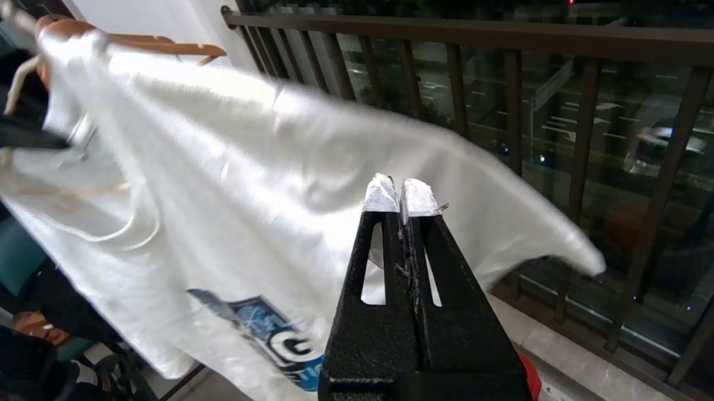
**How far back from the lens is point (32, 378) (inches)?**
It's 19 inches away.

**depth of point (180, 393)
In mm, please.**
1338 millimeters or so.

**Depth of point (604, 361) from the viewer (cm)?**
Its depth is about 88 centimeters.

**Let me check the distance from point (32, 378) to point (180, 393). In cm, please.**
My estimate is 98 centimeters.

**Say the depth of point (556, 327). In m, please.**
Its depth is about 0.97 meters.

